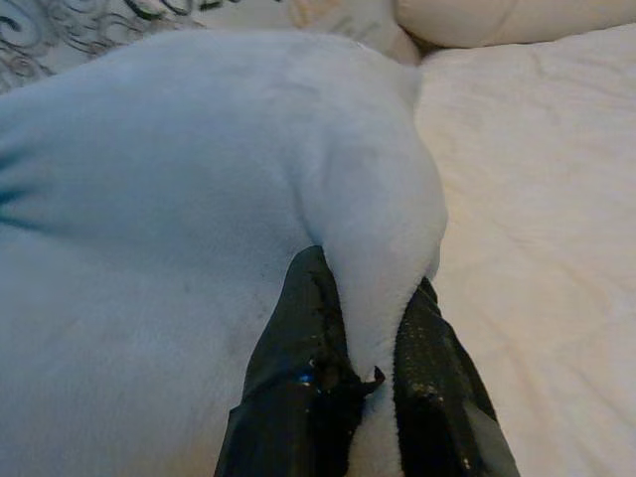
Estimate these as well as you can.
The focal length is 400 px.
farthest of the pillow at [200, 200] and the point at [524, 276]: point at [524, 276]
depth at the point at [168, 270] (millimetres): 114
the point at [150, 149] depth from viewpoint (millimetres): 120
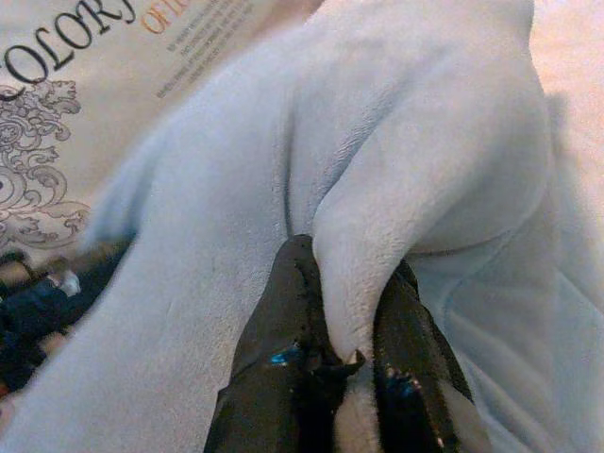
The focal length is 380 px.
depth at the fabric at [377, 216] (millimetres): 73
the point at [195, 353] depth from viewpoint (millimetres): 89
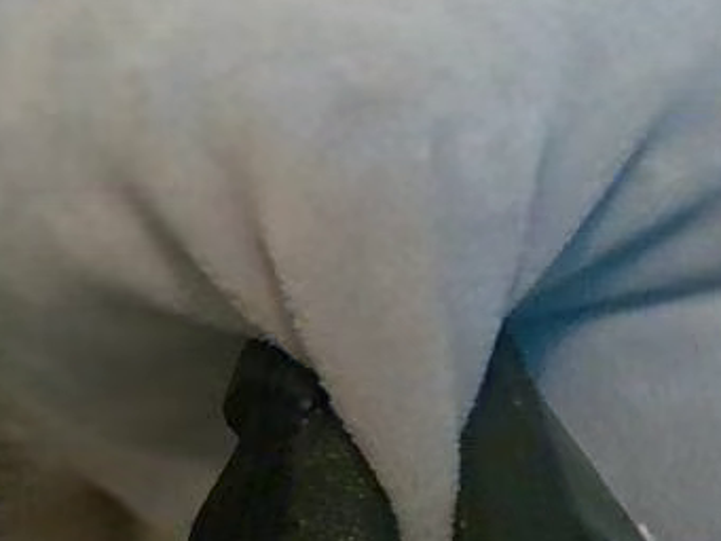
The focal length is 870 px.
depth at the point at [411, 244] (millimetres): 67
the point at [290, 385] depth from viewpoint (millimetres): 70
